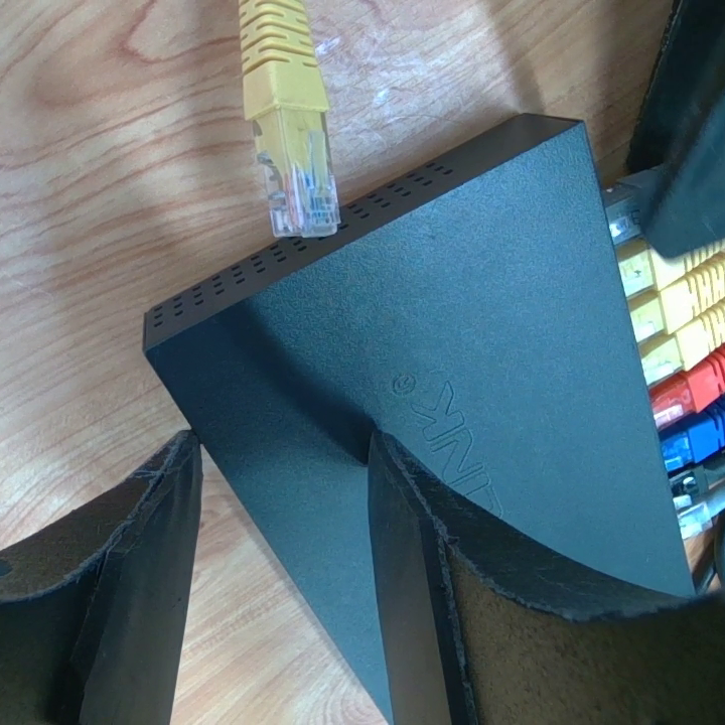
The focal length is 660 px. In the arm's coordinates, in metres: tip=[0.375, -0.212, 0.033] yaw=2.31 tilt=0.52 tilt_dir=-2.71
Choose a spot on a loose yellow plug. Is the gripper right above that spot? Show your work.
Loose yellow plug: at (288, 151)
Spot straight below the gripper: (284, 452)
Error right in the picture ≈ -0.002 m
Error up in the picture ≈ 0.066 m
Picture right, in the arm's axes = (cos(yaw), sin(yaw)) = (cos(2.31), sin(2.31)) = (-0.674, 0.739)
Picture up, in the arm's axes = (-sin(yaw), cos(yaw)) = (-0.739, -0.674)
Move = error right × picture right + error up × picture up = -0.002 × (-0.674, 0.739) + 0.066 × (-0.739, -0.674) = (-0.047, -0.046) m
New position = tip + move = (0.375, -0.212) + (-0.047, -0.046) = (0.328, -0.258) m
Distance to move = √((-0.047)² + (-0.046)²) = 0.066 m
Lined up (within 0.02 m)? 0.066 ≥ 0.02, so no
